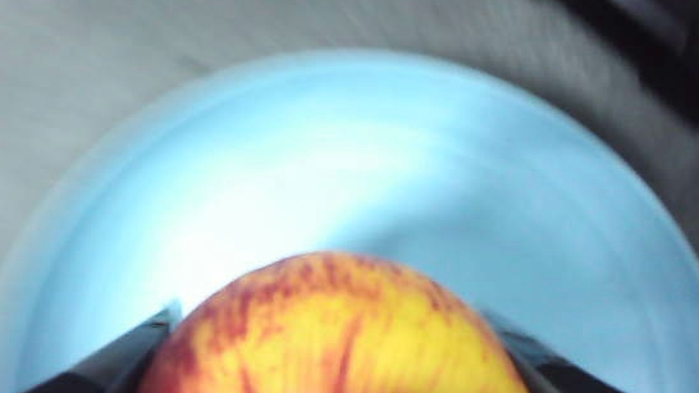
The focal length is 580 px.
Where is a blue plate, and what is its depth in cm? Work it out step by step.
Pixel: (420, 161)
Edge pixels: (29, 227), (686, 243)
Size in pixels = sqrt((686 - 29)**2 + (243 - 227)**2) = 657 px
True size ~ 19.7 cm
Depth = focal length * true size / size in pixels = 580 * 19.7 / 657 = 17.4 cm
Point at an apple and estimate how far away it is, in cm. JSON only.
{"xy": [329, 360], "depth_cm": 7.5}
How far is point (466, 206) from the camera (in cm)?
17.4
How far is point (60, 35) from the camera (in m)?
0.200
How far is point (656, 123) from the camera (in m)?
0.175
